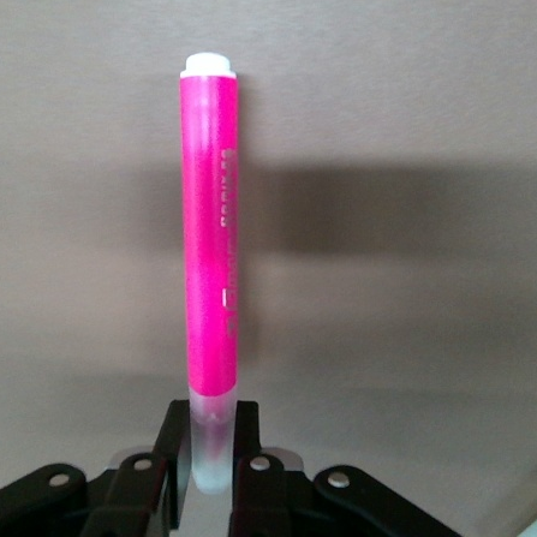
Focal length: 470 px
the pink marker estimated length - 5.2 in
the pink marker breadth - 0.6 in
